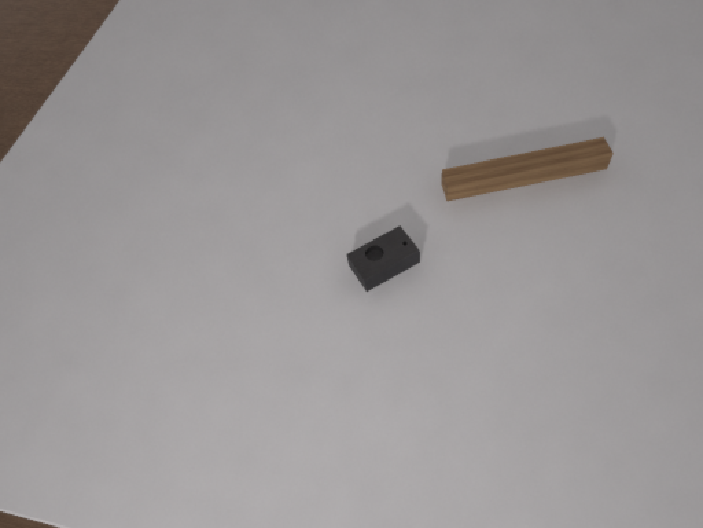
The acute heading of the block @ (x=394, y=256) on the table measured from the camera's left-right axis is 29 degrees.
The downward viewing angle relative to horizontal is 57 degrees.
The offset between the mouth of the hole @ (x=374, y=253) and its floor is 0.7cm.
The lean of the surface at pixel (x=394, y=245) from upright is 90 degrees.
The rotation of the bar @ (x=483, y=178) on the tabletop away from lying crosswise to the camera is 9 degrees.
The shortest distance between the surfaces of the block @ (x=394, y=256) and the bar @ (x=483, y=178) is 6.7cm.
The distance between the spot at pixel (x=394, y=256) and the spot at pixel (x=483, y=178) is 13.0cm.
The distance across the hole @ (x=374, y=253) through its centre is 1.8cm.
